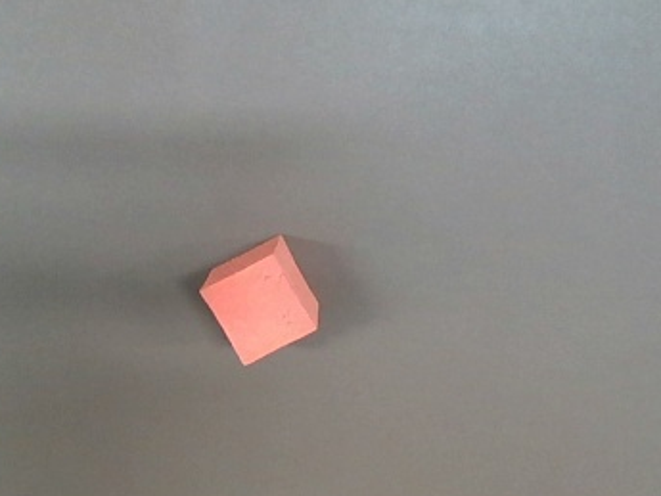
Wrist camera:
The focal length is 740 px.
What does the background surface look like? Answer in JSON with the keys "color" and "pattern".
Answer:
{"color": "grey", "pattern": "plain"}
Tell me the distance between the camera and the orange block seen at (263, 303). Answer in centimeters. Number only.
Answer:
51.0
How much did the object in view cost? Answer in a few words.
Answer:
Can't tell from the photo.
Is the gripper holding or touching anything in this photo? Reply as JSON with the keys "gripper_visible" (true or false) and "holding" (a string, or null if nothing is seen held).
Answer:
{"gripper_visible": false, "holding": null}
